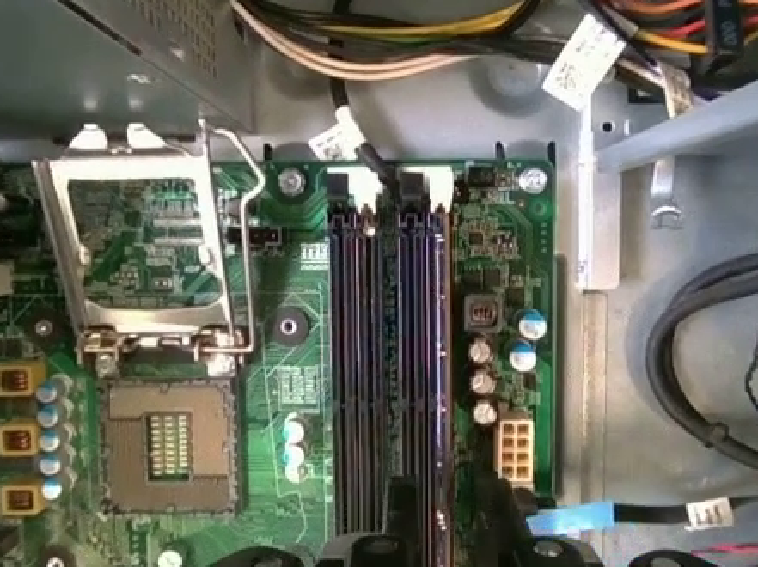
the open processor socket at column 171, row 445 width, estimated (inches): 1.6
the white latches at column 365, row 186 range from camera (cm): 18.8
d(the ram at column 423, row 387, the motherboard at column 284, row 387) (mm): 43
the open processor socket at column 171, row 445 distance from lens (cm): 20.9
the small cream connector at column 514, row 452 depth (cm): 19.9
